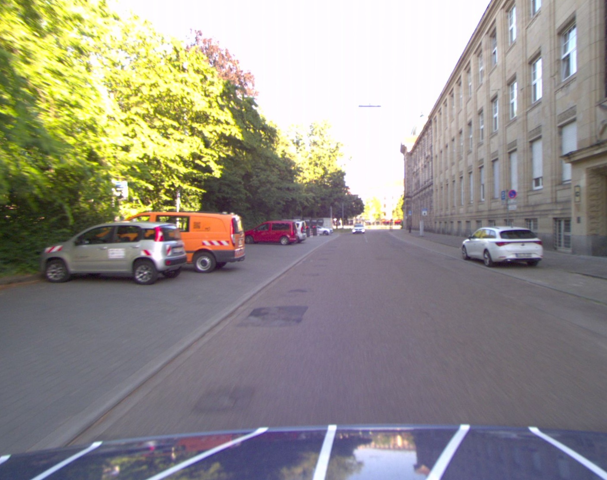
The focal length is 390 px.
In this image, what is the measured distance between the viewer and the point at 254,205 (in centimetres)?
3675

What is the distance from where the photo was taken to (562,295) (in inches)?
335

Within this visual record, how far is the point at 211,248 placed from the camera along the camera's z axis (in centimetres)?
1258

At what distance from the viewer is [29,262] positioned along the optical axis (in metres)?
11.6

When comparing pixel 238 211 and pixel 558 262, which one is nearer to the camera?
pixel 558 262

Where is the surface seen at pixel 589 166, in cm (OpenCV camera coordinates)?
(1083, -277, 1390)

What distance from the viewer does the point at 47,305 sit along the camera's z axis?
332 inches

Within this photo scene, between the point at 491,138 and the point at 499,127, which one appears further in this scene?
the point at 491,138

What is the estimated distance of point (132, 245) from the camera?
1102 centimetres

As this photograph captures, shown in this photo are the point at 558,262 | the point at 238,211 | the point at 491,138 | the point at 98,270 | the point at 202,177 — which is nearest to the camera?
the point at 98,270

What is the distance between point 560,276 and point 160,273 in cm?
1144

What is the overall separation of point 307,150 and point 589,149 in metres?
64.3

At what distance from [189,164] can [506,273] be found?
15.6m

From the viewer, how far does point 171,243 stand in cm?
1034

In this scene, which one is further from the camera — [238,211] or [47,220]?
[238,211]

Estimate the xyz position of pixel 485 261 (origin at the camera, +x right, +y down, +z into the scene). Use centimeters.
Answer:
(666, 78, 1378)

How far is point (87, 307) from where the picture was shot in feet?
27.0

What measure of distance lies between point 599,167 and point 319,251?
15199 millimetres

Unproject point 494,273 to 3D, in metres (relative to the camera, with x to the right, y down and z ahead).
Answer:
(6.40, 1.09, 12.60)

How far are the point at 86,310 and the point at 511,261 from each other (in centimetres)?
1209

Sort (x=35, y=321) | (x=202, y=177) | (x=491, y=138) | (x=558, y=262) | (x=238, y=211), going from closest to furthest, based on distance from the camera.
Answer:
(x=35, y=321), (x=558, y=262), (x=202, y=177), (x=491, y=138), (x=238, y=211)

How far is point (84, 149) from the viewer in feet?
36.7

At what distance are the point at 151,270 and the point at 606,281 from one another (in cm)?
1183
